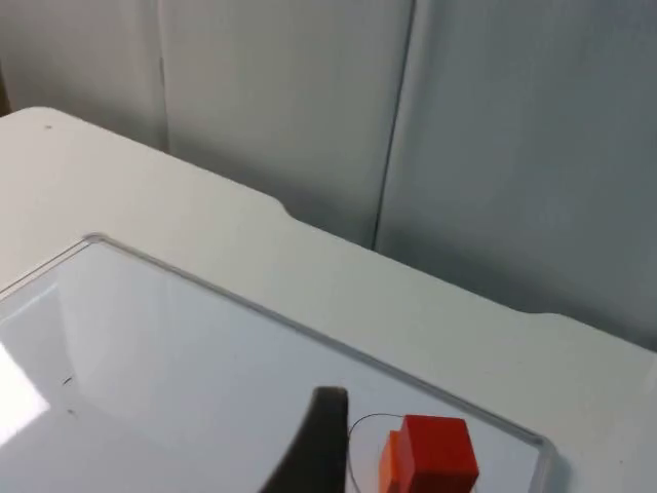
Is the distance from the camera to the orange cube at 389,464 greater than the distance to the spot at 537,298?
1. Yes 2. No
2.
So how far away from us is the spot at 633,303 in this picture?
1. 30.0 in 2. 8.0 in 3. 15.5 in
1.
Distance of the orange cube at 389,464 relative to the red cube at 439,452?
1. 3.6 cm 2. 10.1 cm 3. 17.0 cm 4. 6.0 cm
4.
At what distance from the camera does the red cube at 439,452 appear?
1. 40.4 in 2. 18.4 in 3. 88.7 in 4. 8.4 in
2.
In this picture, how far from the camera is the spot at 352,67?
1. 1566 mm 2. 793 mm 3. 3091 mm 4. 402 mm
2.
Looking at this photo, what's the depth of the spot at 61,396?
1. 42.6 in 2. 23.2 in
2.
